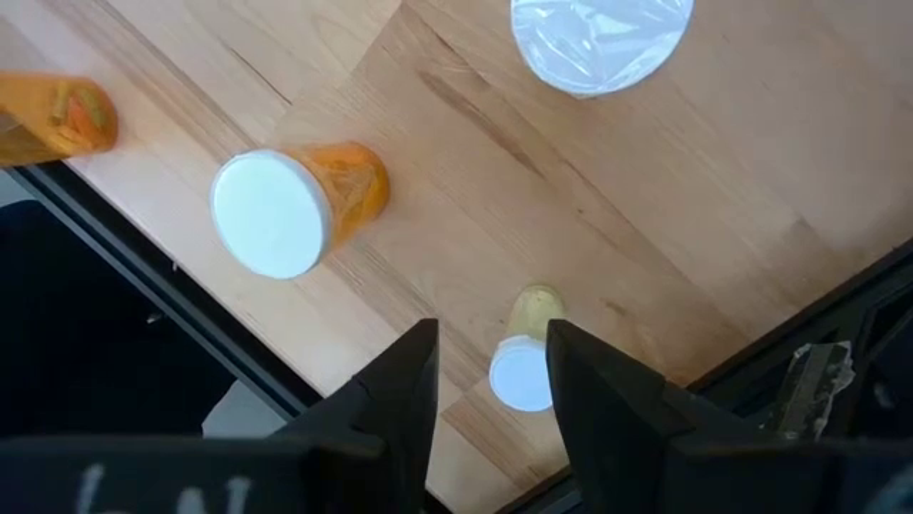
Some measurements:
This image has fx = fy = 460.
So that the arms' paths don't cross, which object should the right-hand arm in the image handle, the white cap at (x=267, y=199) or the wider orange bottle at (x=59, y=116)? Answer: the white cap
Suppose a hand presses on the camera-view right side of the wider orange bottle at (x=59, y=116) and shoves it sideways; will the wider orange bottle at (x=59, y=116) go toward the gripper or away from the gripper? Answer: away from the gripper
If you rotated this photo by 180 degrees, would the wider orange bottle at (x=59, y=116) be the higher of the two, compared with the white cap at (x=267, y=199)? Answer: no
